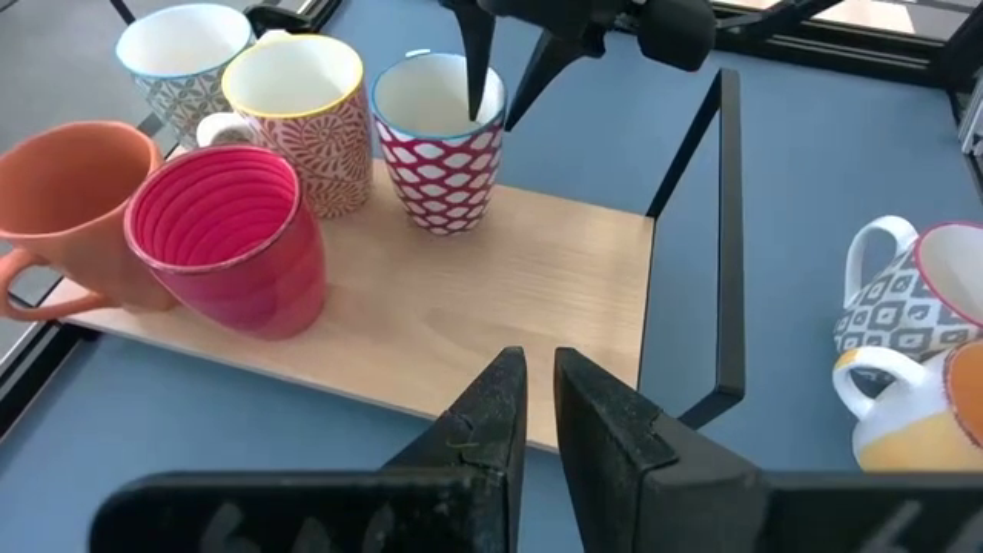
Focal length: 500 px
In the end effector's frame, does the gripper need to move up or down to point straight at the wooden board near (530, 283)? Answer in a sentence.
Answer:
To aim directly at the wooden board near (530, 283), the end effector must shift, in its own frame, down.
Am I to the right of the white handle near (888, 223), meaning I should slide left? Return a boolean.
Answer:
False
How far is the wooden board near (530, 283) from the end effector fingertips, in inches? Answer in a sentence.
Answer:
The straight-line distance between the gripper tips and the wooden board near (530, 283) is 9.9 inches.
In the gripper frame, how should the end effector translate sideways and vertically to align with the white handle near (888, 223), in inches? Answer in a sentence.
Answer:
To center the white handle near (888, 223) on the tool axis, the gripper moves 10.2 inches to the right and 0.9 inches down.
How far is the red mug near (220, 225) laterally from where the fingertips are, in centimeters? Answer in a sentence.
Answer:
The horizontal offset in the image from the tool tip to the red mug near (220, 225) is 17.7 centimeters to the left.
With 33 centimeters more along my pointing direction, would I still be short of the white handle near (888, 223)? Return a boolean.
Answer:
False
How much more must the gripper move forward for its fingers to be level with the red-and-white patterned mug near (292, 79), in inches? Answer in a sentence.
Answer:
The forward distance from the fingertips along the gripper's axis to the red-and-white patterned mug near (292, 79) is 10.4 inches.
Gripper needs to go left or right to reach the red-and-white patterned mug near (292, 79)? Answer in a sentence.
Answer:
The side of the gripper that the red-and-white patterned mug near (292, 79) is on is the left.
